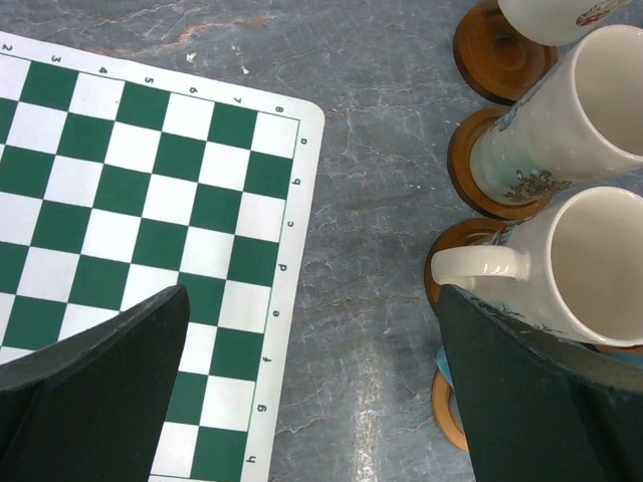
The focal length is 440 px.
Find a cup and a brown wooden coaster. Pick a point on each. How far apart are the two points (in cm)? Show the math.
Cup: pixel (576, 143), depth ≈ 27.0 cm
Brown wooden coaster: pixel (443, 419), depth ≈ 35.2 cm
Gap in the image plane ≈ 21.4 cm
Depth gap = 35.2 - 27.0 = 8.2 cm
Straight-line distance = sqrt(gap in the image plane^2 + depth gap^2) = sqrt(21.4^2 + 8.2^2) = 22.9 cm
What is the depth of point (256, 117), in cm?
37.5
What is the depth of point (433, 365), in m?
0.366
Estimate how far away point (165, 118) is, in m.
0.359
